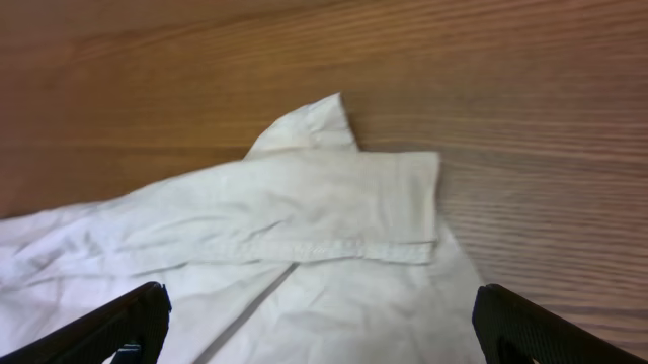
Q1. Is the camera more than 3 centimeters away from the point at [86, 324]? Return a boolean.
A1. True

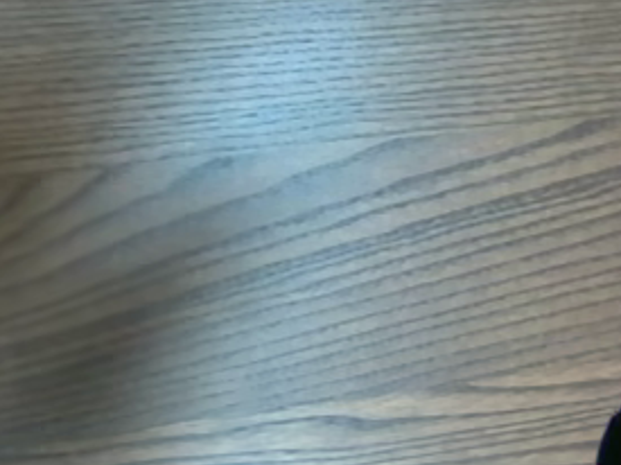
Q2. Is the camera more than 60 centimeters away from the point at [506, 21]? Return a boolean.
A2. False

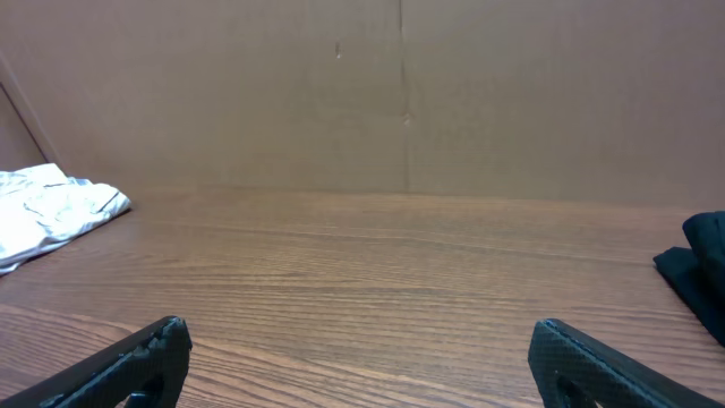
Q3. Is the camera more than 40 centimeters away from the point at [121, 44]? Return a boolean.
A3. True

